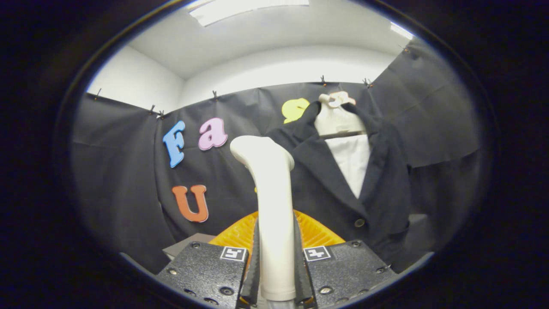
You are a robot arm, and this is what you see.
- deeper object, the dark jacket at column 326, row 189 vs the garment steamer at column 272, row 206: The dark jacket
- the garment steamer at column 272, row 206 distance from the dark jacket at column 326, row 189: 185mm
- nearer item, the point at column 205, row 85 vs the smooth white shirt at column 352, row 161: The smooth white shirt at column 352, row 161
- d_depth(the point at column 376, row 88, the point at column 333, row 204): 440mm
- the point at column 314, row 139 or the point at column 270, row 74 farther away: The point at column 270, row 74
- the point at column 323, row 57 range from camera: 1062mm
